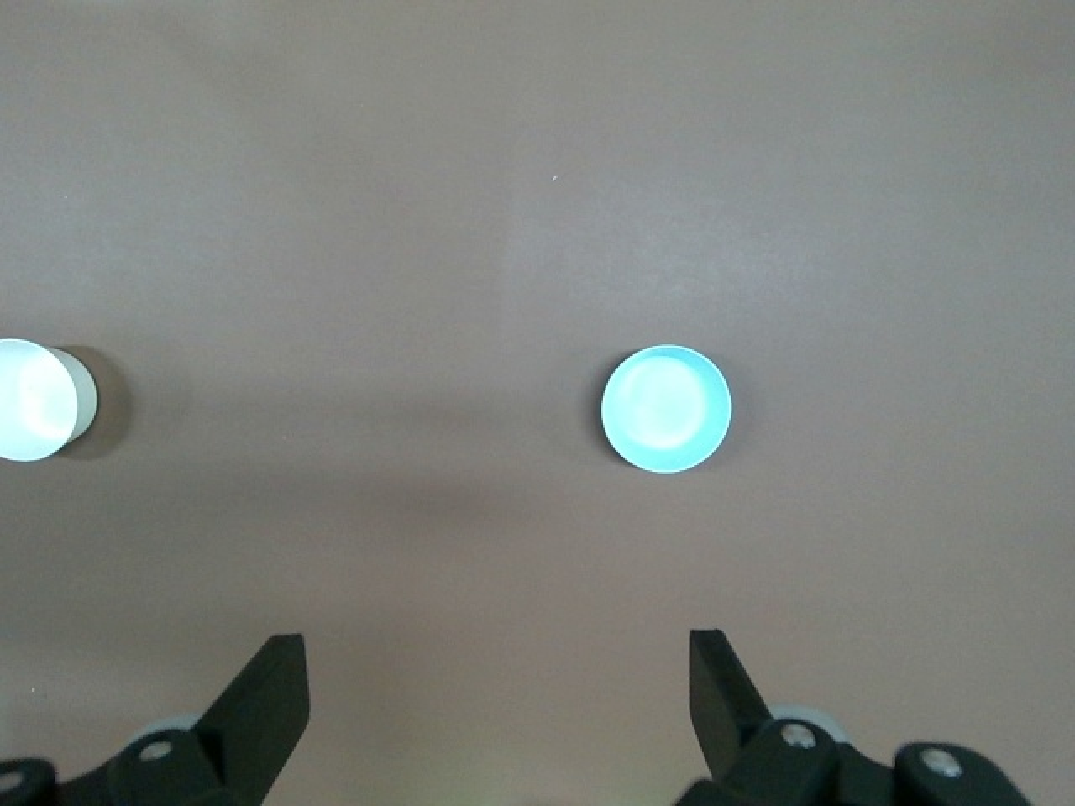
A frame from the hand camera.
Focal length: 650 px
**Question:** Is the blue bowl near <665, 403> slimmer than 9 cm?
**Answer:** No

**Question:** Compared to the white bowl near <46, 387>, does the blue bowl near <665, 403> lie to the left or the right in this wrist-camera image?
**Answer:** Right

